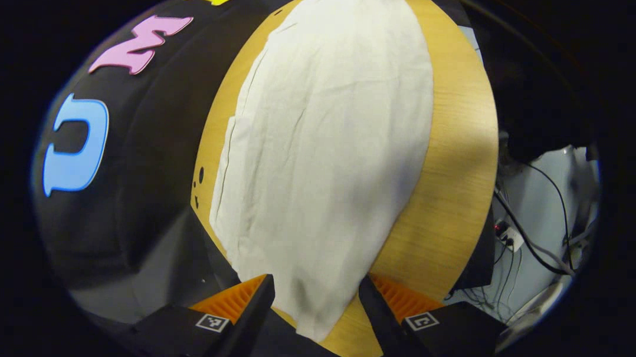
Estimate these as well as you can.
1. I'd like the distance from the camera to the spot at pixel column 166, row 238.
approximately 19 inches
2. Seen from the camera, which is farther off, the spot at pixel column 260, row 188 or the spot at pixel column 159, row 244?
the spot at pixel column 159, row 244
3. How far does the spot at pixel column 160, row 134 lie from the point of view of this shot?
approximately 18 inches
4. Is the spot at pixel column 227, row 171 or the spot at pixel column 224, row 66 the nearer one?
the spot at pixel column 227, row 171
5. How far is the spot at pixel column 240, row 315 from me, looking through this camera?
approximately 3 inches
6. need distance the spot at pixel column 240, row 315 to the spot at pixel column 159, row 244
approximately 27 inches
